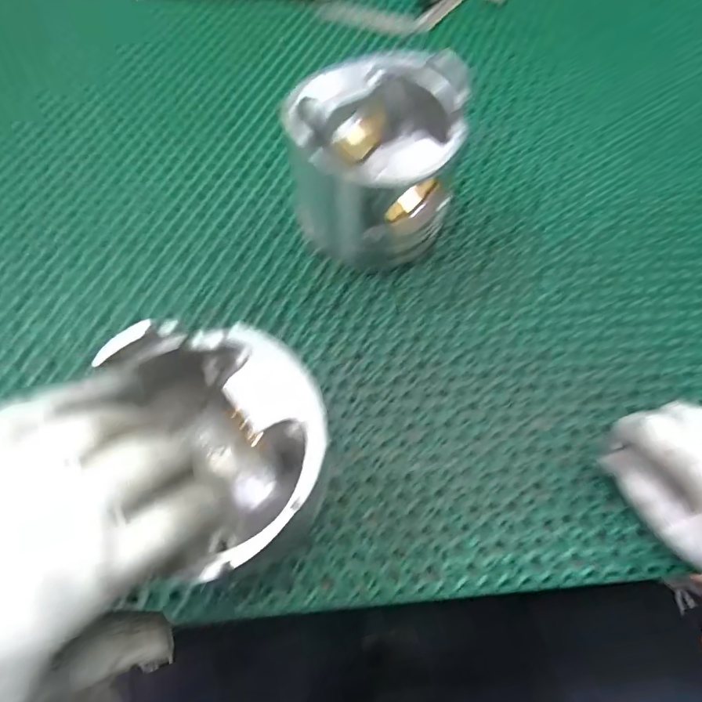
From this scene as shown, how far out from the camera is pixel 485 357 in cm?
32.2

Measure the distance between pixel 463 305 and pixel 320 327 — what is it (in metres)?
0.104

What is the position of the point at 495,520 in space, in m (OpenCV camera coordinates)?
(0.085, 0.100, 0.279)

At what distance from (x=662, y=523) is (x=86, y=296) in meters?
0.392

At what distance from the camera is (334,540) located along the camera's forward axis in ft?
0.908

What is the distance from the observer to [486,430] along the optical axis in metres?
0.301

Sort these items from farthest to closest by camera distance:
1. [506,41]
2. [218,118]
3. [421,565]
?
[506,41] → [218,118] → [421,565]

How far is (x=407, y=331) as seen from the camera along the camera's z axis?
0.330 metres

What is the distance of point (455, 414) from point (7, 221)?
1.218 ft

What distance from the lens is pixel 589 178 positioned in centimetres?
39.1

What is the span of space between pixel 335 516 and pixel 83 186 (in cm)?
33.2

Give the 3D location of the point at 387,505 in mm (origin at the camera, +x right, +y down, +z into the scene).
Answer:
(22, 93, 285)

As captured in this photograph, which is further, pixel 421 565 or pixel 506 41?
pixel 506 41

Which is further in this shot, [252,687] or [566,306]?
[252,687]

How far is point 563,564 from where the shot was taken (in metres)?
0.269

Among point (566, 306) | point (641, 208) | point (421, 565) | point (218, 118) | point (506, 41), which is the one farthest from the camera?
point (506, 41)

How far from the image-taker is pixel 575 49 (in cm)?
46.0

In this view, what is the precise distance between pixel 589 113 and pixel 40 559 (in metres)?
0.490

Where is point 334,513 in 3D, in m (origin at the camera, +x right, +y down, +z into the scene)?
(-0.010, 0.097, 0.282)

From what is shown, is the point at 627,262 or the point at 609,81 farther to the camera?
the point at 609,81

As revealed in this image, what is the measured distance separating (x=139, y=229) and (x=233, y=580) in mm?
266

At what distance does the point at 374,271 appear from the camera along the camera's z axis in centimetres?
35.0

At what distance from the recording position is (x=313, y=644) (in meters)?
0.458
